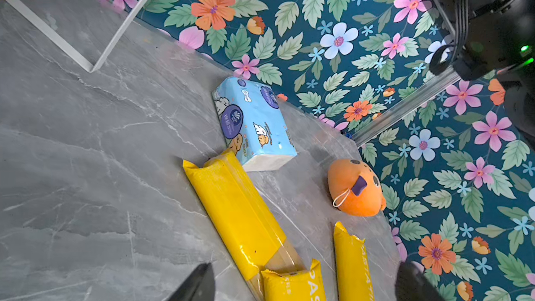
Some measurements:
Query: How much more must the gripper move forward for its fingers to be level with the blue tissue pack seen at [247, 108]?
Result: 333 mm
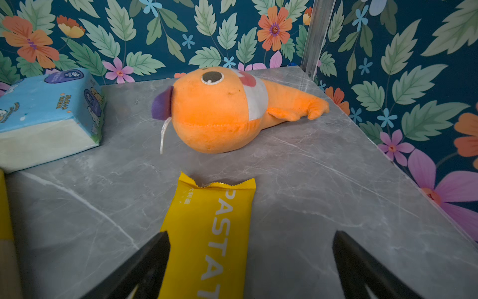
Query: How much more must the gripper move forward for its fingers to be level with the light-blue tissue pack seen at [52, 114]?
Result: 131 mm
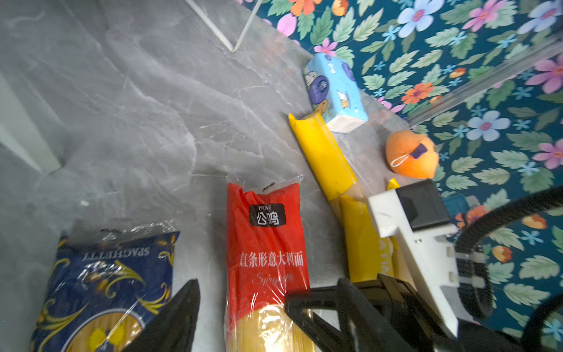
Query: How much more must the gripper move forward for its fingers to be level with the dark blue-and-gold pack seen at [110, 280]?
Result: 35 mm
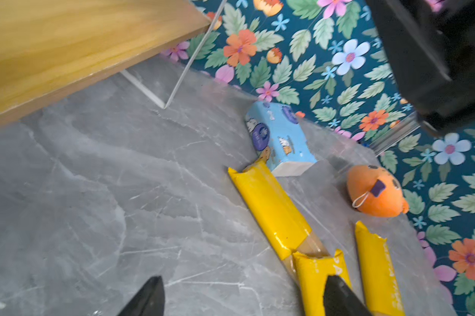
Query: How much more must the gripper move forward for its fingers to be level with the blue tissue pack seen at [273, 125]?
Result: 382 mm
